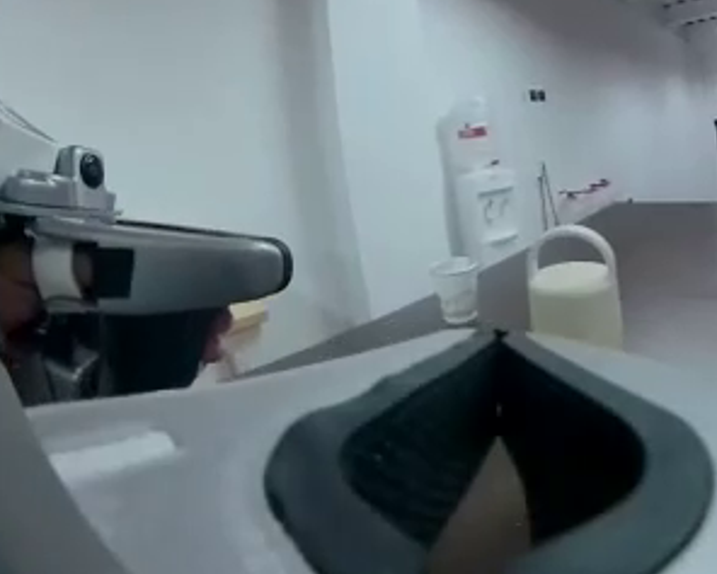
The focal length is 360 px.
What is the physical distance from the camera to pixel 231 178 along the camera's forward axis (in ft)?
5.422

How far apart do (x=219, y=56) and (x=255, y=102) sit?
0.263 m

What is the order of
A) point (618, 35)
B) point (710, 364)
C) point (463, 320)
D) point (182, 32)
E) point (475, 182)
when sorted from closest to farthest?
point (710, 364) → point (463, 320) → point (182, 32) → point (475, 182) → point (618, 35)

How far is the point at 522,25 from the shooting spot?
2066 mm

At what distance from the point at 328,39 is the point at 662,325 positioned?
1.652m

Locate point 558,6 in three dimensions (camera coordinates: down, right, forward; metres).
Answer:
(-2.378, 1.592, 2.165)

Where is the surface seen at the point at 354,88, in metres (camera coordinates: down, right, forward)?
(-0.862, -0.062, 1.508)

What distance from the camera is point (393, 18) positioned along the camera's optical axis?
147.7 cm

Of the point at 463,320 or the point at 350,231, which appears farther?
the point at 350,231

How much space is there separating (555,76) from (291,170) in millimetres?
2273

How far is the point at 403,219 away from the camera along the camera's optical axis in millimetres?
1764

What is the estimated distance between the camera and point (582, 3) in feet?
7.432

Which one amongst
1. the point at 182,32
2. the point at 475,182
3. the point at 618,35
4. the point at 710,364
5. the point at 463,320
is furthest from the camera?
the point at 618,35

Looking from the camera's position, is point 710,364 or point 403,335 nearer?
point 710,364

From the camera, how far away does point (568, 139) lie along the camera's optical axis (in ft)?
8.222

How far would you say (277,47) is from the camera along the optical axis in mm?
1553

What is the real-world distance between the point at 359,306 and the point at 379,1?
150.2 centimetres

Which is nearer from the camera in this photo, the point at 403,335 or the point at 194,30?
the point at 403,335

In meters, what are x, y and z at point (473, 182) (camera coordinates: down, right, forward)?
(-0.550, 0.607, 1.872)

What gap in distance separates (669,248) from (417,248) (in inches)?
51.44

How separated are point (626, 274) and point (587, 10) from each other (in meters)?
3.528

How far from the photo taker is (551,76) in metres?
2.297

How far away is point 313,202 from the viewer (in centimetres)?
183.2
